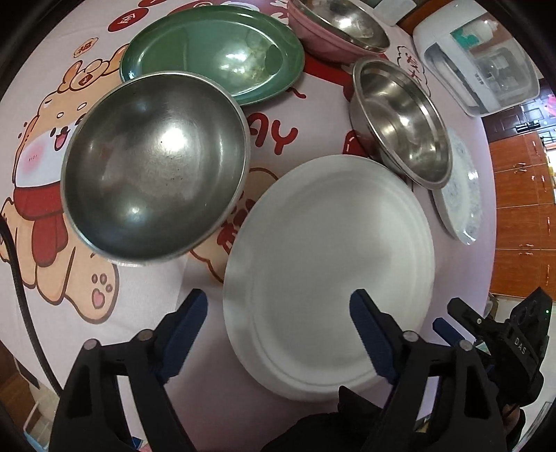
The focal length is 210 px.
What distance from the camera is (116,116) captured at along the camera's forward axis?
3.74 inches

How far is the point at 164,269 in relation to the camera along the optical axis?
0.465ft

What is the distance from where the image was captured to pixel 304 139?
0.584 ft

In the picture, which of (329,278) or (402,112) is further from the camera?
(402,112)

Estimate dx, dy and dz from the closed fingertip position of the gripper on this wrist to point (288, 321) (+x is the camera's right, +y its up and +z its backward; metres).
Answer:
(0.010, -0.033, -0.030)

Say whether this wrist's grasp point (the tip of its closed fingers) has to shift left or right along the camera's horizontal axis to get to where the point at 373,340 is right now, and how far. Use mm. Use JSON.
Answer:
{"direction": "right", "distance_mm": 44}

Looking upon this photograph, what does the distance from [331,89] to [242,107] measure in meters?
0.11

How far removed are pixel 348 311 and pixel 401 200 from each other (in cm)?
12.5

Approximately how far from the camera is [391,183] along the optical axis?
0.610ft

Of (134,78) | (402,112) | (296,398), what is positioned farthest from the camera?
(402,112)

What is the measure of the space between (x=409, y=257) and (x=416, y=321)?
0.297ft

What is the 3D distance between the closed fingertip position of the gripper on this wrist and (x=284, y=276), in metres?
0.03

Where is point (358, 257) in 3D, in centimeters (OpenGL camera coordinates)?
(7.5, -1.9, -18.4)

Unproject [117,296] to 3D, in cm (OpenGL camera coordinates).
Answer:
(-12.6, -4.8, -13.0)

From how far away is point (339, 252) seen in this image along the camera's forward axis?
0.18 metres

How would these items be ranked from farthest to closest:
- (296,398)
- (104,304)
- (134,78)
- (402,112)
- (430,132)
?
(402,112), (430,132), (296,398), (104,304), (134,78)

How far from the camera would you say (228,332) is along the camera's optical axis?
0.15 metres

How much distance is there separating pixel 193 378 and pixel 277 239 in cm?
14.1

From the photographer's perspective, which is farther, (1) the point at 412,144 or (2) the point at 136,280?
(1) the point at 412,144

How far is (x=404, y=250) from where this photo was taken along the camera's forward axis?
209 mm

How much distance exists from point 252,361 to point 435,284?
25.9cm

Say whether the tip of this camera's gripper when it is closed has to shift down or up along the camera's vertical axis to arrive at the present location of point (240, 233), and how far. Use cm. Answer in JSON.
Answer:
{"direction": "up", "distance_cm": 3.6}

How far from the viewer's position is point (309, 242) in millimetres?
167

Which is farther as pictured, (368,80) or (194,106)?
(368,80)

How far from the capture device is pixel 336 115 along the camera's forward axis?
19.0 centimetres

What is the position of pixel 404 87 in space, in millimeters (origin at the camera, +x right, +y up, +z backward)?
(164, 190, -188)

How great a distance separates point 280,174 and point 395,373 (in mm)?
157
